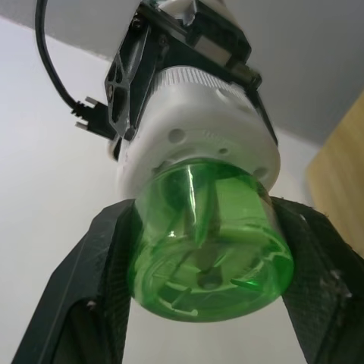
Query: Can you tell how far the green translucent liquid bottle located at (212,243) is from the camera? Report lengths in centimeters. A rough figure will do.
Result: about 7 centimeters
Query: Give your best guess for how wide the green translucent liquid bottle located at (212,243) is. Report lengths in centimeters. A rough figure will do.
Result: about 4 centimeters
